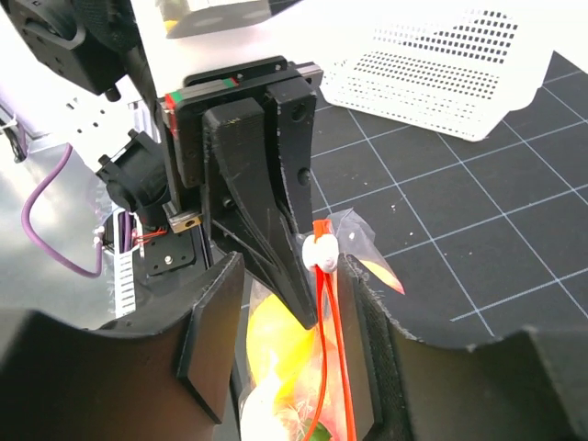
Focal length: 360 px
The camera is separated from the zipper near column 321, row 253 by 0.17 m.
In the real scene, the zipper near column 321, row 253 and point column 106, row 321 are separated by 0.41 m, point to point.
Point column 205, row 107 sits 0.14 m from the camera.
